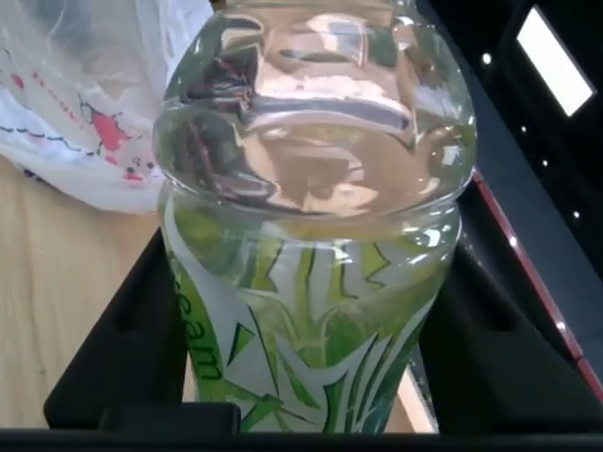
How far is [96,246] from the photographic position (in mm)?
323

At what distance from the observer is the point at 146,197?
1.126 ft

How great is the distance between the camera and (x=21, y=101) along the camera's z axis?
30.9cm

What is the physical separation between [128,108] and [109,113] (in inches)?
1.07

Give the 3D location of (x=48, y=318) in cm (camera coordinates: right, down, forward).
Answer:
(-16.0, 5.8, 24.8)

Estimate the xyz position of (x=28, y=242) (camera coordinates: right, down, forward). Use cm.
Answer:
(-18.0, 1.1, 25.9)

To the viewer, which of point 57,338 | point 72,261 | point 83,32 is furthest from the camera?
point 83,32

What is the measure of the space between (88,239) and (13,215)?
2.65 inches

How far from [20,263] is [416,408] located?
1.261ft

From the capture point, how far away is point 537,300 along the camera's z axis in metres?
2.317

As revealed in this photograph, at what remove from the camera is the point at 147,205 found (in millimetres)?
352

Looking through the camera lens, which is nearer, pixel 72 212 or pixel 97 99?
pixel 72 212

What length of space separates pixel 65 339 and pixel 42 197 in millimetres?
107

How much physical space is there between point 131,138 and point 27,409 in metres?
0.298

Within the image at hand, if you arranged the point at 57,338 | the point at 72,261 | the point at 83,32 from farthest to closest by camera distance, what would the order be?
the point at 83,32, the point at 72,261, the point at 57,338

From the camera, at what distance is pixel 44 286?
25.6cm

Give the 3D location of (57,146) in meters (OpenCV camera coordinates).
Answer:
(-0.168, -0.055, 0.272)

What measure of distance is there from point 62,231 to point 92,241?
3.1 cm

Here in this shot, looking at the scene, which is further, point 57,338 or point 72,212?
point 72,212

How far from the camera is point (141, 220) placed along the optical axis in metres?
0.411

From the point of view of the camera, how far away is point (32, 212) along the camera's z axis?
0.273 meters

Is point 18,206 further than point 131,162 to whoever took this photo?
No

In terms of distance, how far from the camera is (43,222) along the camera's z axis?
279 millimetres
